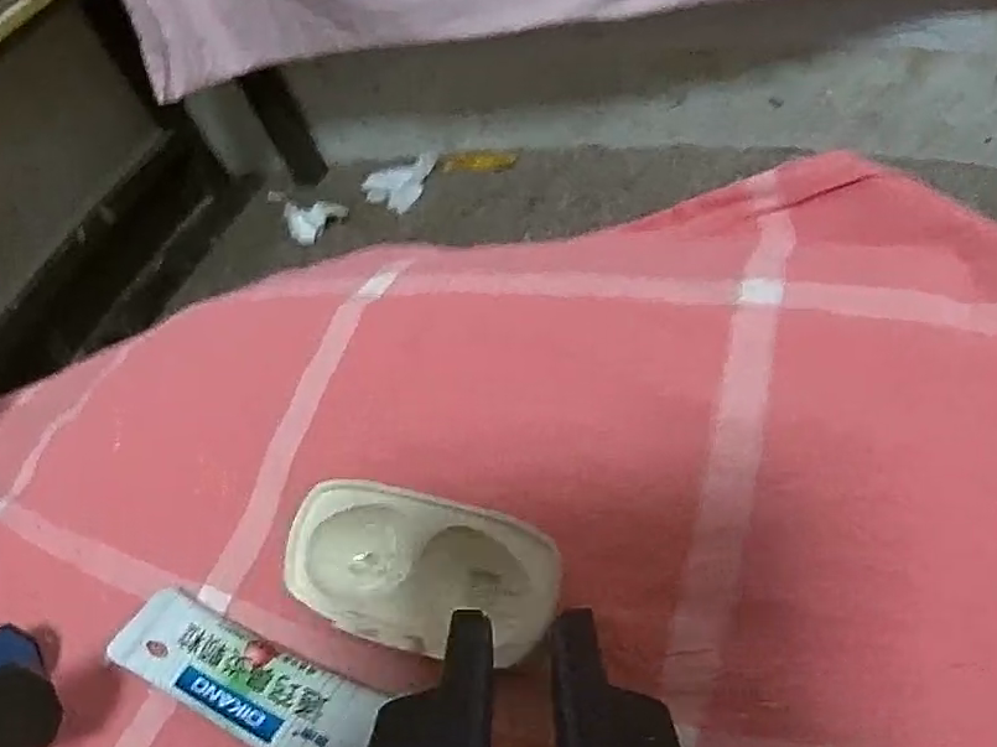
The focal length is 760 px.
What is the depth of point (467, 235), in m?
1.055
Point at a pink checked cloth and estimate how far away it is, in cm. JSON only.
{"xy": [951, 498], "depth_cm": 12.2}
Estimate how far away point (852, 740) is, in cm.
10.4
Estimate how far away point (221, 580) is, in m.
0.165
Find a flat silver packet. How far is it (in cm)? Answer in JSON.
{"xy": [233, 683], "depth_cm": 14.3}
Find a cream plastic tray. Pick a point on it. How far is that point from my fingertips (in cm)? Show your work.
Where the fingertips would meet: pixel (516, 647), depth ≈ 12.9 cm
Cream plastic tray: pixel (393, 556), depth ≈ 13.8 cm
Ahead = object depth - fingertip depth = 13.8 - 12.9 = 0.9 cm
Right of the fingertips ≈ -2.3 cm
Down from the fingertips ≈ -1.5 cm
Total distance = sqrt(ahead^2 + right^2 + down^2) = sqrt(0.9^2 + (-2.3)^2 + (-1.5)^2) = 2.9 cm
